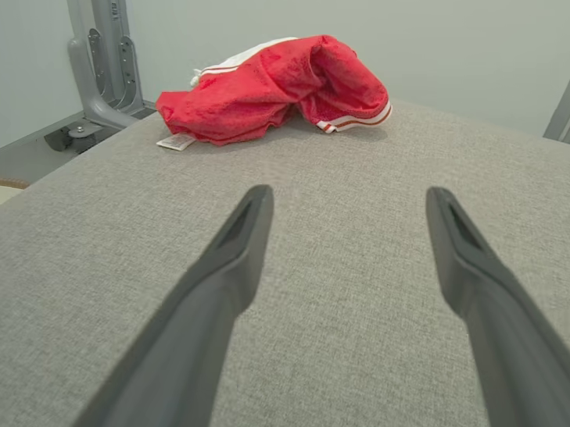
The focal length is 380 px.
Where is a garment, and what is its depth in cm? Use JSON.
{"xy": [296, 74], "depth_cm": 33.0}
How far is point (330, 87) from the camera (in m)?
0.37
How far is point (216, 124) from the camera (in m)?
0.32
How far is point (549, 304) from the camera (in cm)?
23.6
